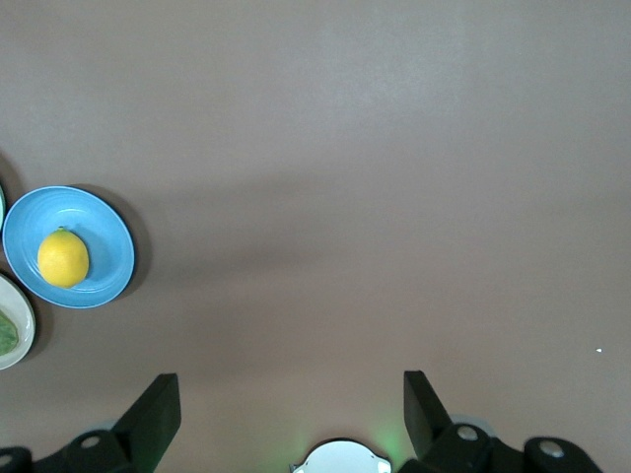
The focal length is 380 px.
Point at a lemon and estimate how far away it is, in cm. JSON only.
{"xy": [63, 258], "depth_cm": 55.0}
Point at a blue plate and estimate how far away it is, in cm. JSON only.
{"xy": [110, 241], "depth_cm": 59.4}
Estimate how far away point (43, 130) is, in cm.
55.7
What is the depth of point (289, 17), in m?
0.517
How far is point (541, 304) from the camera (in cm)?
63.6
